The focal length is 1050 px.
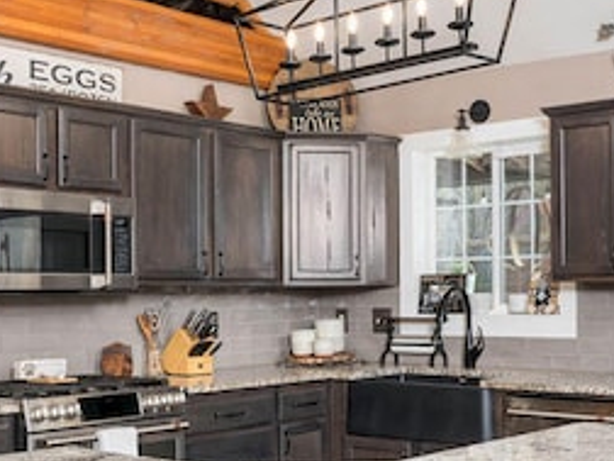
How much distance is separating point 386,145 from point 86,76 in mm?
1694

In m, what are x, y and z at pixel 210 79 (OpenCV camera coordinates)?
(-0.52, -0.81, 5.74)

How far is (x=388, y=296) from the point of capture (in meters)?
6.02

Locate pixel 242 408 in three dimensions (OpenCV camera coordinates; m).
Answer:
(-0.30, 0.82, 4.82)

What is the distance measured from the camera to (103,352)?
5.06m

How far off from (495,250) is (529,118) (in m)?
0.74

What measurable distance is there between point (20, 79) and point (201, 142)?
88cm

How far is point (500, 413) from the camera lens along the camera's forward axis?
4.65 m

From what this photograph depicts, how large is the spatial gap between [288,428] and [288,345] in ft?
3.33

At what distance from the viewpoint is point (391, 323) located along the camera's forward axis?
19.5ft

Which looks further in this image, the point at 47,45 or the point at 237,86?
the point at 237,86

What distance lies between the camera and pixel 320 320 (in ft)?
19.8

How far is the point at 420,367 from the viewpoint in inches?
221

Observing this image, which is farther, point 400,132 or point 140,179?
point 400,132

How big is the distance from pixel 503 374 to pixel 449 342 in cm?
75

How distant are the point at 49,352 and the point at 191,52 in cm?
177

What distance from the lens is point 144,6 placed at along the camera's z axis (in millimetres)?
5347

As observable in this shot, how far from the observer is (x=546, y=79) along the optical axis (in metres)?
5.30

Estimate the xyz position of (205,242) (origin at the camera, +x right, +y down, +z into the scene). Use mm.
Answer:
(-491, 63, 5147)

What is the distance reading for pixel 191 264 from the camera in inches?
200
